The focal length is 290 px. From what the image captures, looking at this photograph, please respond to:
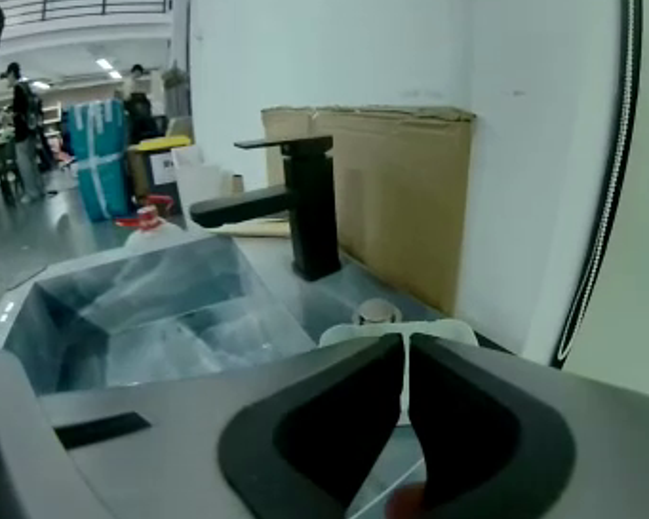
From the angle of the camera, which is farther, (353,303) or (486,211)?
(353,303)

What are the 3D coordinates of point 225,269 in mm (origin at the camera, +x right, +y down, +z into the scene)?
(-184, 21, 557)

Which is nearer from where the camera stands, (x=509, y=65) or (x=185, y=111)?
(x=509, y=65)

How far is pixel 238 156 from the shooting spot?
1.053 m

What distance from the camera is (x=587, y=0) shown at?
0.093 metres

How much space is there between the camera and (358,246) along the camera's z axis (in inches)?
16.98

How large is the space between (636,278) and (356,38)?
538 mm

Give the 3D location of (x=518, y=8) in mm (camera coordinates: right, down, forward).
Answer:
(140, -190, 129)

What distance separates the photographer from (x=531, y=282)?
218mm

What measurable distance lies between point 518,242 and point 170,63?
6.077 m

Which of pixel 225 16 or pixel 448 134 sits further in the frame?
pixel 225 16

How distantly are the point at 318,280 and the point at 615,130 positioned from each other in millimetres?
420

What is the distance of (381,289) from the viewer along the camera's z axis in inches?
13.65

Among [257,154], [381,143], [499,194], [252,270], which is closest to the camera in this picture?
[499,194]

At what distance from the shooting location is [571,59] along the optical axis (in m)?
0.116

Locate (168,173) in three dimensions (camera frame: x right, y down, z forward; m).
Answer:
(-1.142, -0.552, 1.989)

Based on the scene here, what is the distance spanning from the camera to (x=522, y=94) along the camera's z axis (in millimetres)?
160

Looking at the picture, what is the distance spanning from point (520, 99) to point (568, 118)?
0.043 meters

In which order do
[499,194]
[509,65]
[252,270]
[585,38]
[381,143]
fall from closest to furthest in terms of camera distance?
[585,38] < [509,65] < [499,194] < [381,143] < [252,270]

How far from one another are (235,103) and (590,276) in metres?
1.136

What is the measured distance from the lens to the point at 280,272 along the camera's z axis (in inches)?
15.70

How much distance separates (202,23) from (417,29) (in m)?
1.734

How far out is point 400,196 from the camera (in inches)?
12.48
